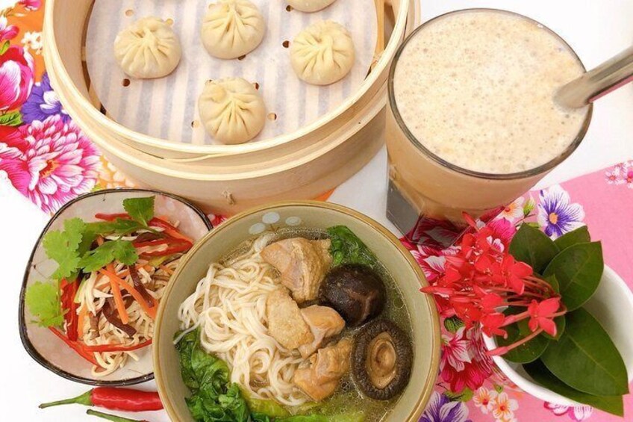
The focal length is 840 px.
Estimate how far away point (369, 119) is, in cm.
52.2
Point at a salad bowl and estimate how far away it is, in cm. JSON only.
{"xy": [45, 267], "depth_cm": 53.9}
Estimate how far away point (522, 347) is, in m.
0.440
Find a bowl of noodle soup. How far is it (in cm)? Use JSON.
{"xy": [245, 320], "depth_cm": 52.5}
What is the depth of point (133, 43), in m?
0.580
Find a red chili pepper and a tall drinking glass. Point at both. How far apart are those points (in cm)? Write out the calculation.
Red chili pepper: pixel (114, 399), depth ≈ 53.1 cm
Tall drinking glass: pixel (476, 114), depth ≈ 44.7 cm
Difference across the image ≈ 27.3 cm
Depth difference = 53.1 − 44.7 = 8.4 cm
Total distance = √(difference across the image² + depth difference²) = √(27.3² + 8.4²) = 28.6 cm
